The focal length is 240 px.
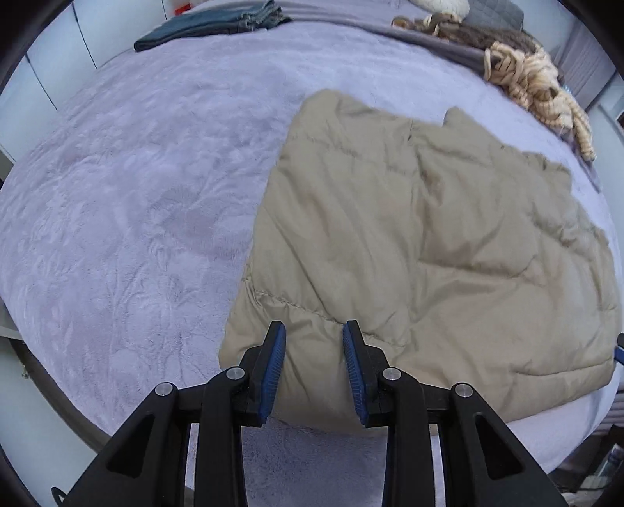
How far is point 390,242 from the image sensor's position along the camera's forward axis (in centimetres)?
15.5

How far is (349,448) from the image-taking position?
14.1 centimetres

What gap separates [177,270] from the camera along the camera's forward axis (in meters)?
0.183

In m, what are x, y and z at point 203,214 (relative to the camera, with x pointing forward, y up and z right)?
(0.204, 0.048, -0.102)

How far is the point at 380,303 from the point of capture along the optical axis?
0.139m

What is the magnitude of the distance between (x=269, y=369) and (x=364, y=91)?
37.7cm

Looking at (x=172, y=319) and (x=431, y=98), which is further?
(x=431, y=98)

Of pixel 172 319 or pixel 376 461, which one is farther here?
pixel 172 319

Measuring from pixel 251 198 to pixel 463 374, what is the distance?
0.229m

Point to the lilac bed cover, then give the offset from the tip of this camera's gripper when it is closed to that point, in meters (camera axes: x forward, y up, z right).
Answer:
(136, 194), offset (0.073, 0.113, -0.194)

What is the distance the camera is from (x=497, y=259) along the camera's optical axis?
0.512 ft

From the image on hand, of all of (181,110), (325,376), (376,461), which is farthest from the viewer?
(181,110)

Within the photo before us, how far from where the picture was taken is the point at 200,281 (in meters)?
0.183

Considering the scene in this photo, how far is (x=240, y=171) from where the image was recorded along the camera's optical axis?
8.88 inches

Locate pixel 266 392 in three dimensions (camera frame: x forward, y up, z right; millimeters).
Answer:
(74, -43, -16)

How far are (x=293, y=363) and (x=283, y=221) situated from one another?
0.284 ft

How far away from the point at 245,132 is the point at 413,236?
218 millimetres

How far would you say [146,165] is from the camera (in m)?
0.219

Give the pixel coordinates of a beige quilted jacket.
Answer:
[429, 254]
